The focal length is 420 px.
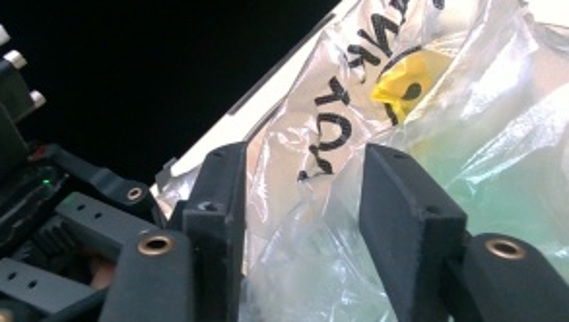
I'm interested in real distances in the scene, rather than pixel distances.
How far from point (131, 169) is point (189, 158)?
69.2 centimetres

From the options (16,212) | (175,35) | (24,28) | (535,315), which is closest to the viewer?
(535,315)

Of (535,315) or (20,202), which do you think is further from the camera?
(20,202)

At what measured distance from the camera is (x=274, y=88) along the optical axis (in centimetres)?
47.2

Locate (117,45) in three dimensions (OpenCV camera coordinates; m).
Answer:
(-0.379, -0.262, 0.928)

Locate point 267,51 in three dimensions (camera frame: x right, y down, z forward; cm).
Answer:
(-4.7, -29.2, 111.2)

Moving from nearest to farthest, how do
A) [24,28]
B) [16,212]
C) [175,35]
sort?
[16,212]
[24,28]
[175,35]

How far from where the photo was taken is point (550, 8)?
0.338 meters

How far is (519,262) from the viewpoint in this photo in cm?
6.6

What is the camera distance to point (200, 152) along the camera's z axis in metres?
0.474

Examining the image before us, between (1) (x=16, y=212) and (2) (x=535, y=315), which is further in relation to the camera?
(1) (x=16, y=212)

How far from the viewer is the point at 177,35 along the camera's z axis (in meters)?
0.978

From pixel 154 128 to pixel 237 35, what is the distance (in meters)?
0.320

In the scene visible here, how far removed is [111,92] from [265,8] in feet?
1.411

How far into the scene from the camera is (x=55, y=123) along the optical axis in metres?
0.946

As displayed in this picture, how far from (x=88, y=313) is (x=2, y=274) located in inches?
3.70

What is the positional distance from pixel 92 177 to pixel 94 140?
93.1 centimetres

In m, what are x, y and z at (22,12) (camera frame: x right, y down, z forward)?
(-0.527, -0.299, 0.807)

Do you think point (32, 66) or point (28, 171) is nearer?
point (28, 171)

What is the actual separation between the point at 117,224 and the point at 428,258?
11.2 centimetres

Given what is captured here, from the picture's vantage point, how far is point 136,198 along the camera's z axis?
6.14 inches

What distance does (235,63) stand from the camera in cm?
108.4

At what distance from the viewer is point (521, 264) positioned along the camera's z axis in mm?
66
